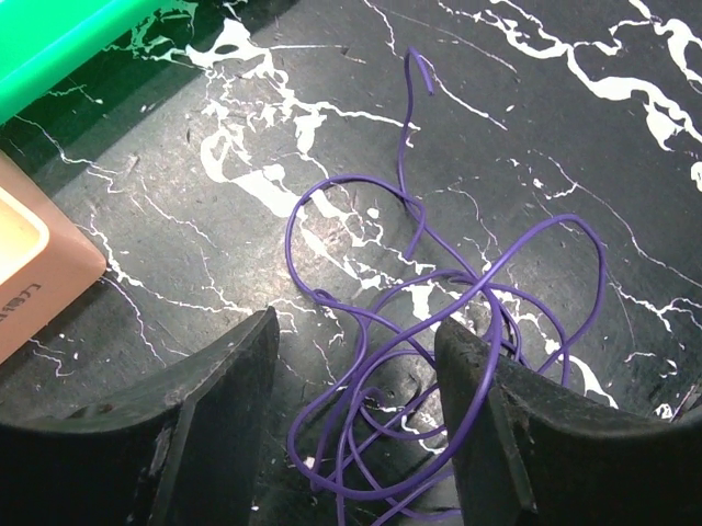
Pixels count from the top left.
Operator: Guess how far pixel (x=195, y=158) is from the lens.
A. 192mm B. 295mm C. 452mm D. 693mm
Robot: A
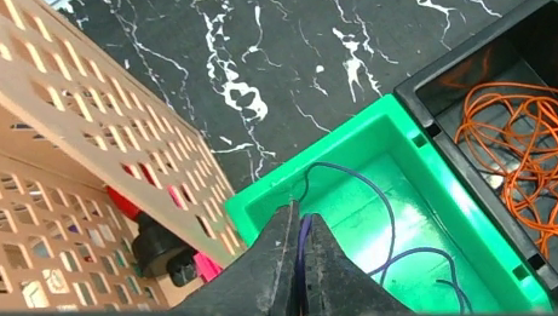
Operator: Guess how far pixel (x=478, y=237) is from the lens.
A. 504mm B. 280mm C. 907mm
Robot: B
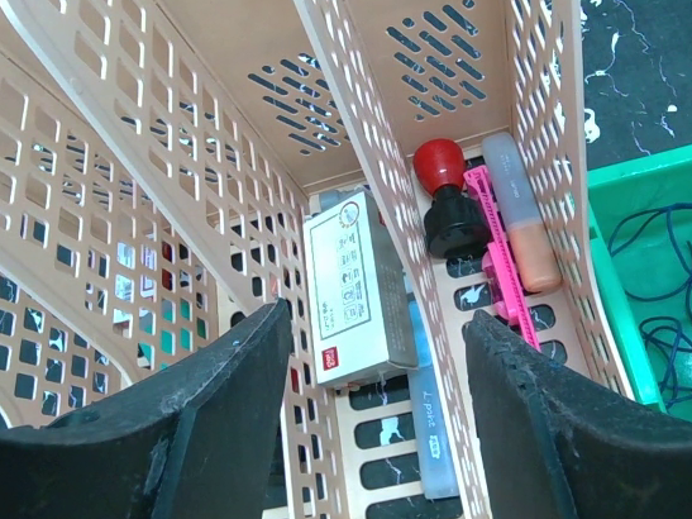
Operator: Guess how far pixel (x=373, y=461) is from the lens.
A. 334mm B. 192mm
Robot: A
